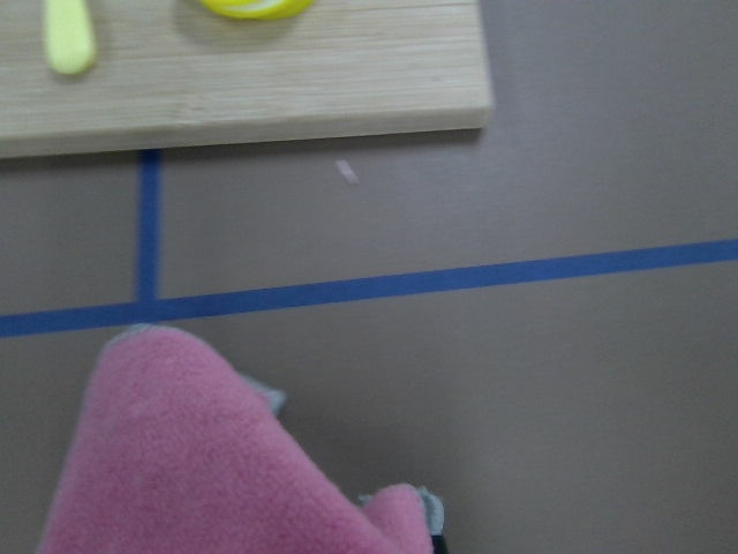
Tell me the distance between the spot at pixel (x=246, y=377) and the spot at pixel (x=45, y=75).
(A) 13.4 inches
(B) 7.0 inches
B
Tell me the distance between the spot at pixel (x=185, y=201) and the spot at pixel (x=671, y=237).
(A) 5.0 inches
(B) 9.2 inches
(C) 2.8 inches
B
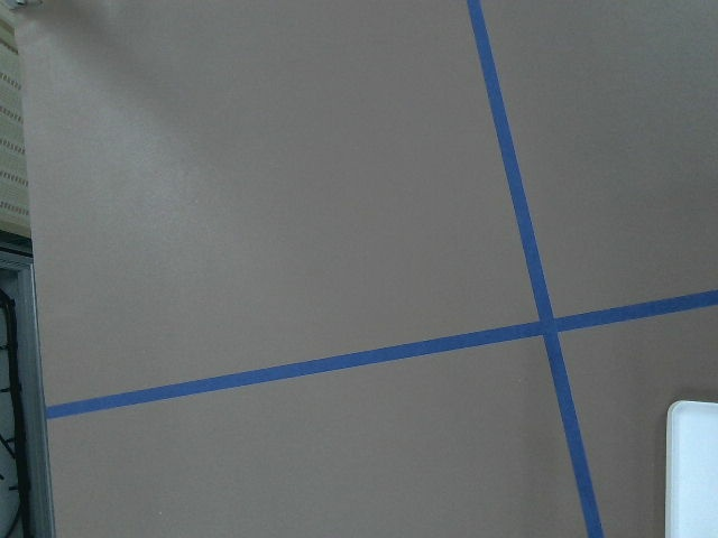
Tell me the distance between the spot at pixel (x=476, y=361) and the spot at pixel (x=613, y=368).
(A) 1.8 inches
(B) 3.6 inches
B
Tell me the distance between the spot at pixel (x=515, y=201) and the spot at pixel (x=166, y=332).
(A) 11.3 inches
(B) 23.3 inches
A
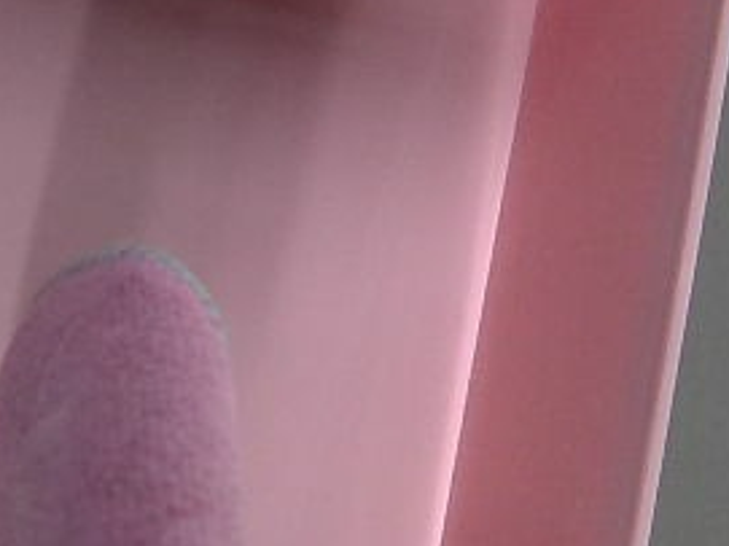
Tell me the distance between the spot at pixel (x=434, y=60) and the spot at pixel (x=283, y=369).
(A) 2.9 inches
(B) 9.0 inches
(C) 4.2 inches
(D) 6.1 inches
C
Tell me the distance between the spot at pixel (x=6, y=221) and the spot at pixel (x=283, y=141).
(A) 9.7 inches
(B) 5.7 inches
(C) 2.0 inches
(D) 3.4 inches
D
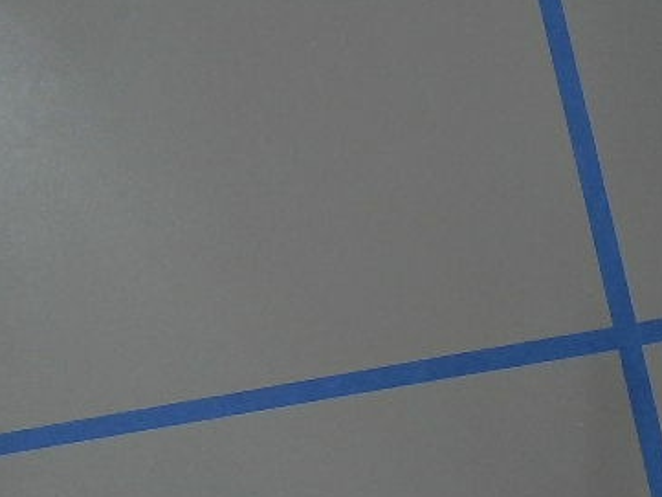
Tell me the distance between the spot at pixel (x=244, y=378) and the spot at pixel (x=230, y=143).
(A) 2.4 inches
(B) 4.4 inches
B
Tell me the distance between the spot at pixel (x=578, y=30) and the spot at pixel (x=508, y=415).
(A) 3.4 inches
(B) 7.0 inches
B
